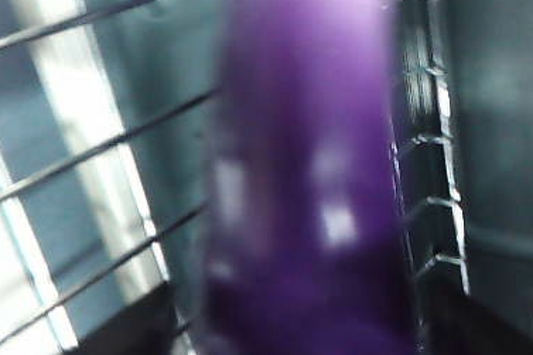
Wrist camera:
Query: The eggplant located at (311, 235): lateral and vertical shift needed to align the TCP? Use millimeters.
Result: Right 1 mm / up 18 mm
